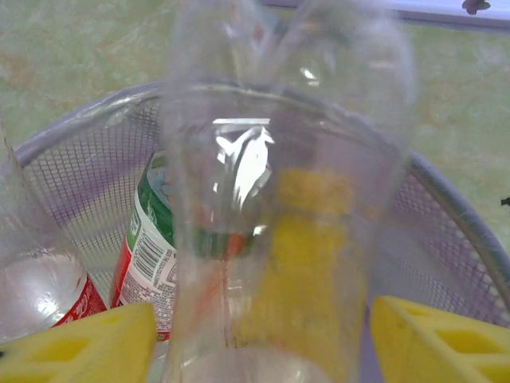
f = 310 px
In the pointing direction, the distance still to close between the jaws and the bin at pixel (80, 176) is nine centimetres.
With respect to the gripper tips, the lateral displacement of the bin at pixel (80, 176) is ten centimetres left.
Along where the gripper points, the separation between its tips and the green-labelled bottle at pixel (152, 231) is five centimetres.
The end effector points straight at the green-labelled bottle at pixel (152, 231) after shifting five centimetres left and zero centimetres up.
